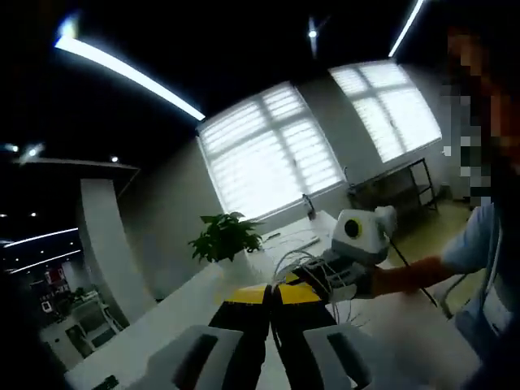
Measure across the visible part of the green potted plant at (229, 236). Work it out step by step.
Actual size ~ 33.9 cm
Edges: (195, 239), (258, 235)
Apparent size = sqrt((258 - 195)**2 + (239 - 235)**2) = 63 px
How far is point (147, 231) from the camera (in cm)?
272.7
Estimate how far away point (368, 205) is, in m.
2.13
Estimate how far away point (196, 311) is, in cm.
56.8
